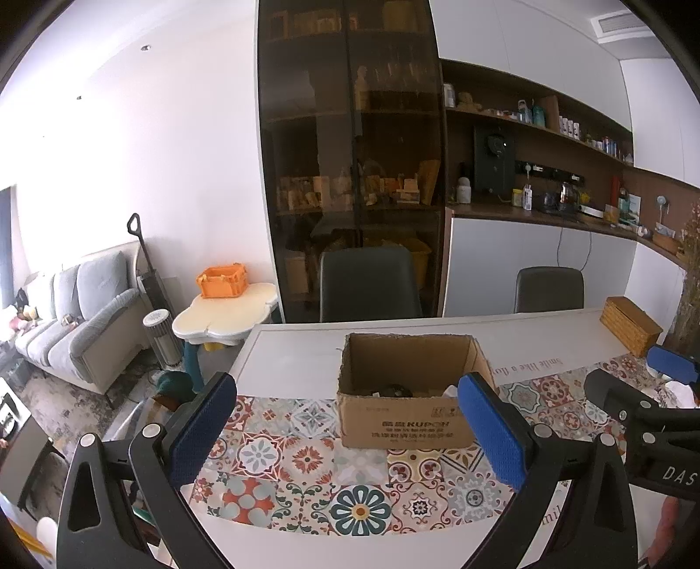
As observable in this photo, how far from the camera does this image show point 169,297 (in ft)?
5.938

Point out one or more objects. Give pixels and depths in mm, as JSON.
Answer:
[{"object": "low cream side table", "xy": [228, 315], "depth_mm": 1365}, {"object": "patterned table mat", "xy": [306, 481], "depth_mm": 365}, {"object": "open cardboard box", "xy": [405, 419], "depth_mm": 365}, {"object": "orange crate", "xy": [222, 280], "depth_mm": 1491}]

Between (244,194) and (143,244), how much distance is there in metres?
0.794

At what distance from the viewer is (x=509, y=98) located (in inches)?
41.18

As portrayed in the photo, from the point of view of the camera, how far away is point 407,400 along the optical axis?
343 mm

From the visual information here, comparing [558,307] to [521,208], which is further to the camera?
[521,208]

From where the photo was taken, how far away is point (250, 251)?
5.397 ft

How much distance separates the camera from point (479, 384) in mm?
93

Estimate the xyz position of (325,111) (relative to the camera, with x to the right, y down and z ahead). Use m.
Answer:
(-0.095, -0.824, 0.985)

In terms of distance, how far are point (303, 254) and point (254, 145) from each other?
76.2 cm

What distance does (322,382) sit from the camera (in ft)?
1.907

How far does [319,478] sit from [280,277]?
1.116m

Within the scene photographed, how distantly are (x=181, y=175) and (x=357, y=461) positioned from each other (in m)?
1.867

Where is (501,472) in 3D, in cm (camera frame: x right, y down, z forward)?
(5.1, 5.8, 6.4)

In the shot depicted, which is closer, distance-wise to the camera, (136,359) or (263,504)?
(263,504)

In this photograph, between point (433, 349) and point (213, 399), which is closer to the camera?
point (213, 399)

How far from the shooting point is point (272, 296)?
1.527m

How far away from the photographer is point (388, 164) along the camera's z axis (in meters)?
1.157
